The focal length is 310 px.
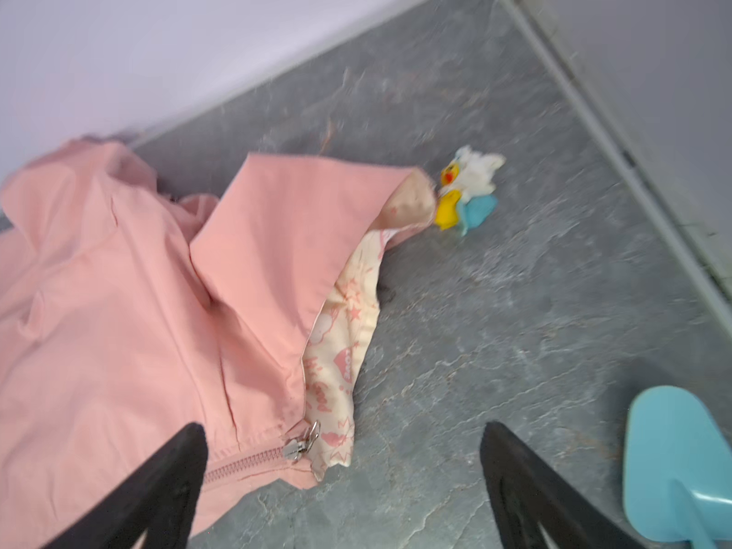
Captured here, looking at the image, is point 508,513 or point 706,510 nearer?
point 508,513

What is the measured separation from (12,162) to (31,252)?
0.166m

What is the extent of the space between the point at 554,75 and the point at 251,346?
0.369 metres

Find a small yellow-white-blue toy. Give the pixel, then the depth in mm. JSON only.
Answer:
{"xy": [464, 190], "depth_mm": 257}

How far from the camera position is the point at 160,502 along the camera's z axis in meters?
0.073

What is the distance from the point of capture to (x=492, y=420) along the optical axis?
25.2cm

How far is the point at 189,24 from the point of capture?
1.084 ft

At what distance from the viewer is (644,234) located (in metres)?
0.265

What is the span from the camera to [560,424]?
0.244m

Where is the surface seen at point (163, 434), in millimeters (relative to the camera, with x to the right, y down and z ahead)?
(-165, 121, 241)

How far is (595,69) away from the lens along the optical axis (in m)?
0.296

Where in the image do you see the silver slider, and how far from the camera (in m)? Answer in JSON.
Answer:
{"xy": [299, 442], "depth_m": 0.212}

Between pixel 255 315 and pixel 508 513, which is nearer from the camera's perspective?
pixel 508 513

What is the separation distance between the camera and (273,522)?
0.261 m

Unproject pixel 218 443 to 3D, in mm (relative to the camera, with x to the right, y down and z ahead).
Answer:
(-109, 116, 222)

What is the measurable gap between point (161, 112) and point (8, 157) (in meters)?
0.220

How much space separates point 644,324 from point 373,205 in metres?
0.221

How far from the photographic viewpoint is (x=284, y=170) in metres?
0.263

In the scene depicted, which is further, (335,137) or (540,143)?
(335,137)

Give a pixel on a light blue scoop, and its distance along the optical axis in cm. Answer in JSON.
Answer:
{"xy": [678, 465], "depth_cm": 21.6}
